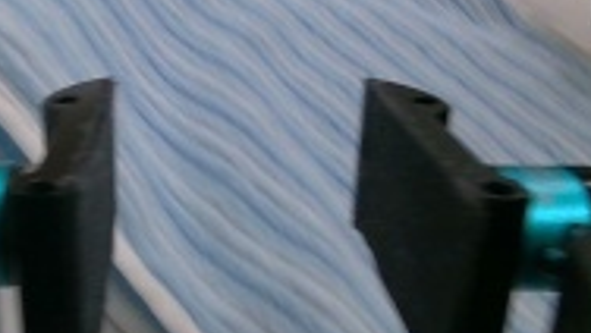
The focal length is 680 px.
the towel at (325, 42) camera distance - 272 millimetres
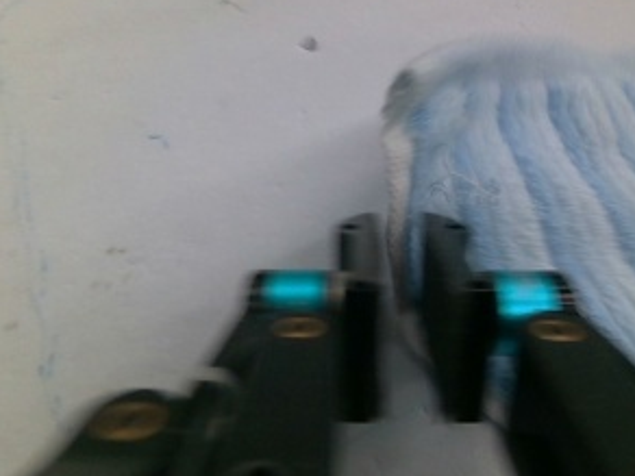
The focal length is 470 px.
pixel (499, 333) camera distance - 75 millimetres
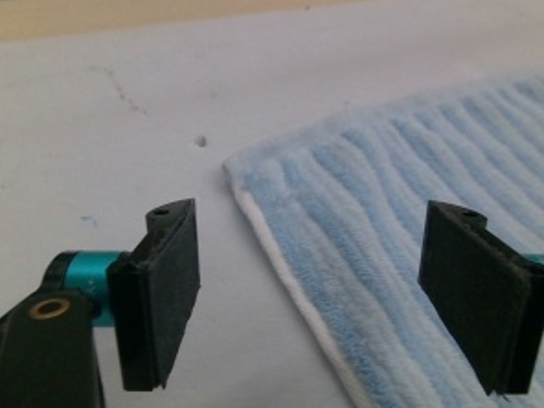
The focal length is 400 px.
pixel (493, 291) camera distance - 75 millimetres
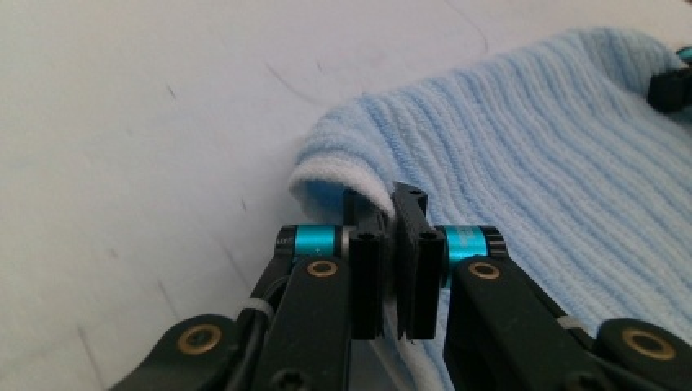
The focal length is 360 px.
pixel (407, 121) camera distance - 134 millimetres
